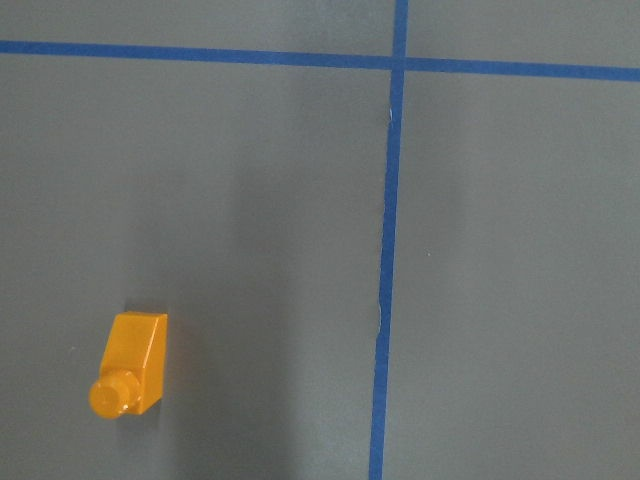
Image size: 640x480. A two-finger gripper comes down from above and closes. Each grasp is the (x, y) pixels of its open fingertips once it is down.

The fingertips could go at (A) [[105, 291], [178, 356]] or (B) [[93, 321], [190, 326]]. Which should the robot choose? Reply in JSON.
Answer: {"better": "B", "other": "slips"}

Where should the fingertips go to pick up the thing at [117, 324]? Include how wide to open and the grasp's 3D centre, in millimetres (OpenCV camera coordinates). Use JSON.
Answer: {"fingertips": [[91, 361], [166, 364]], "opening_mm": 52, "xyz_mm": [-133, 86, 319]}

